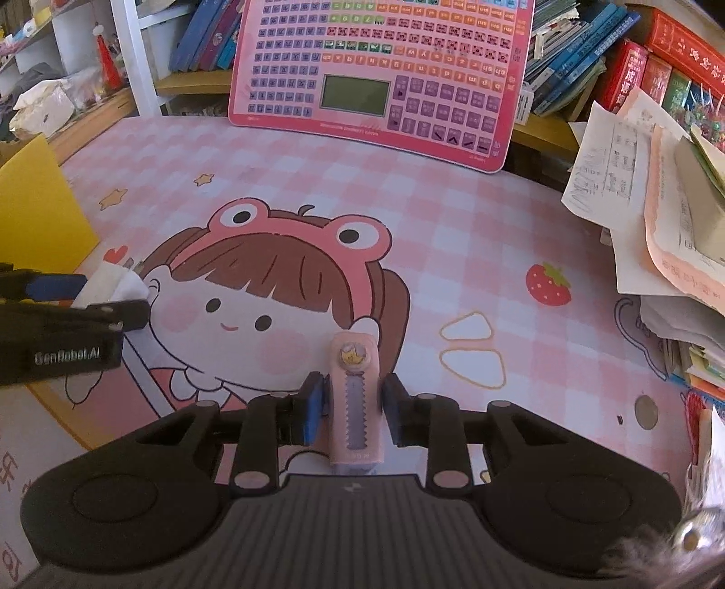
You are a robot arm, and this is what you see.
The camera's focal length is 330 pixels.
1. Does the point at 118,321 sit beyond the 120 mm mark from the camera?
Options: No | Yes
Yes
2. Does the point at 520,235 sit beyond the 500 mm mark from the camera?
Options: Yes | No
No
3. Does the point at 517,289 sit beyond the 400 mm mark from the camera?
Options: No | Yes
No
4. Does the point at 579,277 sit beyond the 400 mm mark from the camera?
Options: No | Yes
No
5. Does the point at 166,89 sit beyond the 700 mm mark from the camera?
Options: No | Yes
No
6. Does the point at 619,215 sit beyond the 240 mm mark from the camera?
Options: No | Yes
No
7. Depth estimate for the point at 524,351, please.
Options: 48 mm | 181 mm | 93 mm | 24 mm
181 mm
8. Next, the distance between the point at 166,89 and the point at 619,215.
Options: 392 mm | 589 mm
589 mm
